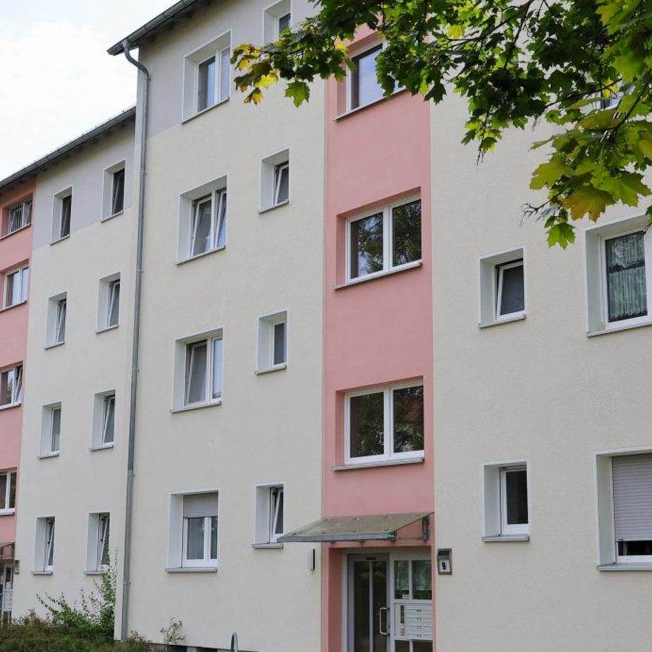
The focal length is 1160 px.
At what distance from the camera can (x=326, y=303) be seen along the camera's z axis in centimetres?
1932

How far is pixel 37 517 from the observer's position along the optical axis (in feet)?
87.9

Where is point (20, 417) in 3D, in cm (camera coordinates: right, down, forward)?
(-758, 227, 2858)

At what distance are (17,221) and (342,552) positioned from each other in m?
16.5

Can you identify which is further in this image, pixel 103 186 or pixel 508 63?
pixel 103 186

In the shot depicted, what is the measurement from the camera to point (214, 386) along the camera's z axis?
863 inches

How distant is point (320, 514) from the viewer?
18592 mm

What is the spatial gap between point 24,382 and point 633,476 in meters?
18.1

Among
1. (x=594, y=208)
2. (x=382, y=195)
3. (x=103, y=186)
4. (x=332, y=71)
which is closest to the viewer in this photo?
(x=594, y=208)

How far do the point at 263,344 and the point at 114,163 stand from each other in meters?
8.03

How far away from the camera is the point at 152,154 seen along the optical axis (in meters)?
24.5

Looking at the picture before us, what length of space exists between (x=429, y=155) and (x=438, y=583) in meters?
6.42

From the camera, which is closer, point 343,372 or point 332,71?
point 332,71

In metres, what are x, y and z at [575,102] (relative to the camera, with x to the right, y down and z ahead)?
(1.59, -1.43, 7.49)

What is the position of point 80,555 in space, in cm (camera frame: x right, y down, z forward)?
(-531, 496, 2491)

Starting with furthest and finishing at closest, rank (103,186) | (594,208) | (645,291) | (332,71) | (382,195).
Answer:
1. (103,186)
2. (382,195)
3. (645,291)
4. (332,71)
5. (594,208)

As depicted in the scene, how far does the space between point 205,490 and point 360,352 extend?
467 cm

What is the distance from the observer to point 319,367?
19126 mm

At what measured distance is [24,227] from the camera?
3024 cm

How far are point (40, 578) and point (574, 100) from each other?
2160 cm

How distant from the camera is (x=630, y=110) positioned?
6626 millimetres

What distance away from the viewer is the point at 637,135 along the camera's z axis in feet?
21.4

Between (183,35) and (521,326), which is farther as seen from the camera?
(183,35)
